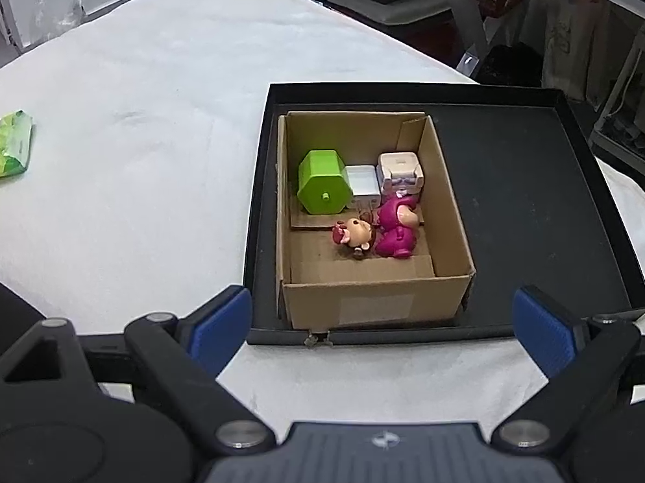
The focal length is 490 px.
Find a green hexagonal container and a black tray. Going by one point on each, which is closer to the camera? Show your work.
Green hexagonal container: pixel (322, 183), depth ~ 49.1 cm
Black tray: pixel (525, 200), depth ~ 57.5 cm
Comparison: 49.1 < 57.5
Answer: green hexagonal container
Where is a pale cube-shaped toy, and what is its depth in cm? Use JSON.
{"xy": [400, 170], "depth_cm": 51.6}
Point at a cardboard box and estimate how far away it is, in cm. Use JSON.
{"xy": [376, 300], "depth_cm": 38.0}
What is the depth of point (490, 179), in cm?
59.2
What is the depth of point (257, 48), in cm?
74.7
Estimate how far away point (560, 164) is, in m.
0.622
